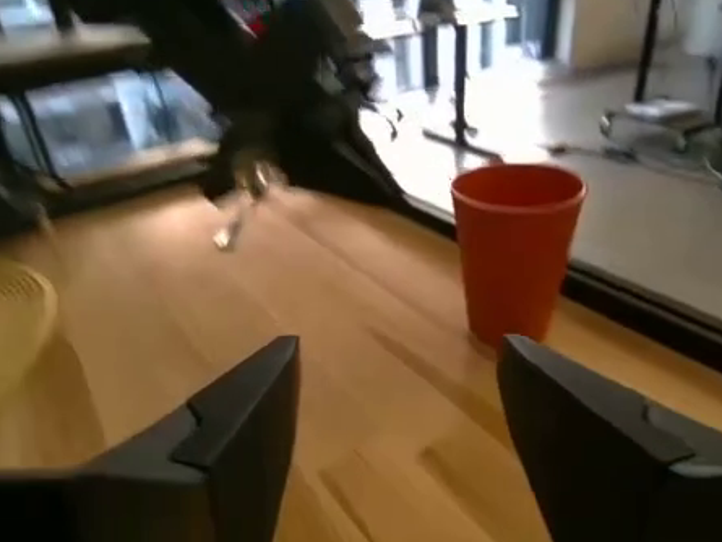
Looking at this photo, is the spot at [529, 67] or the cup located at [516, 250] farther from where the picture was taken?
the spot at [529, 67]
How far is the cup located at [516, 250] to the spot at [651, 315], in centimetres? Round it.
12 cm
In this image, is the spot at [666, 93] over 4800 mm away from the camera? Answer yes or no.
no
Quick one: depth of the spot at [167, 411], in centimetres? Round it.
32 cm
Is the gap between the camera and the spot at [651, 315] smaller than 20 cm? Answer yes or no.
no
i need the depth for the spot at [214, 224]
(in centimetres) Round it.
56 cm
